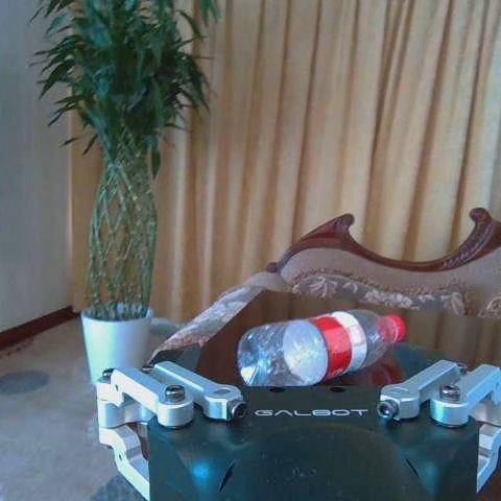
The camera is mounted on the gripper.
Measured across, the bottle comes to 0.060 m.
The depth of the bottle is 0.376 m.
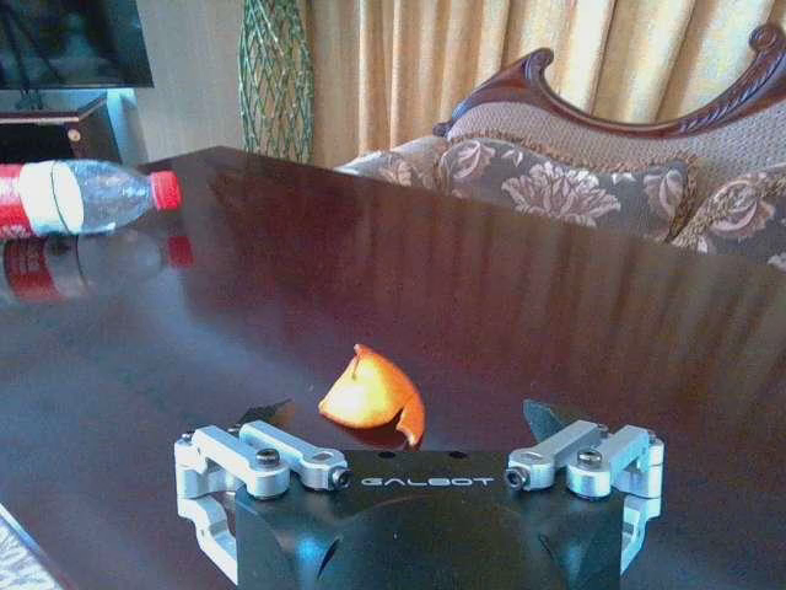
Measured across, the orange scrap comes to 0.050 m.
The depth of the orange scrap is 0.234 m.
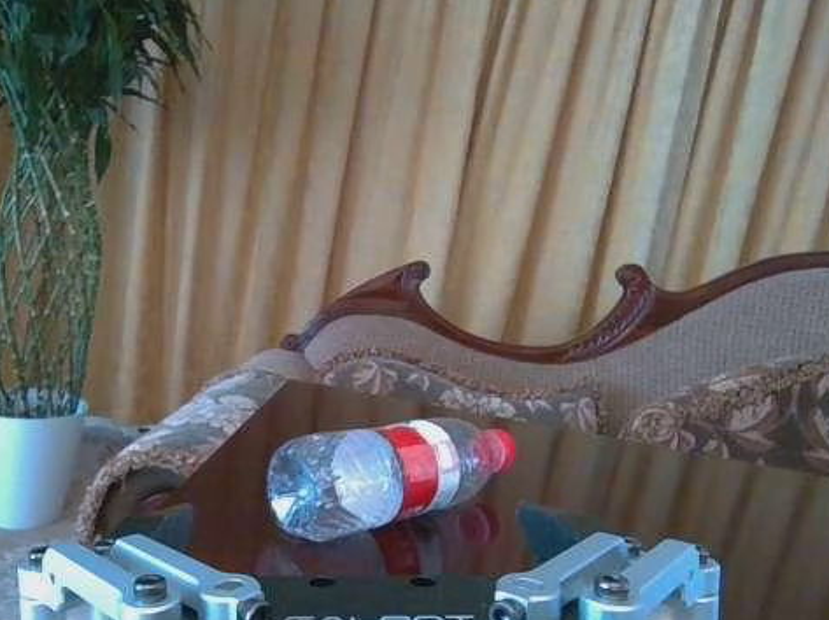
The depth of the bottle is 0.418 m.
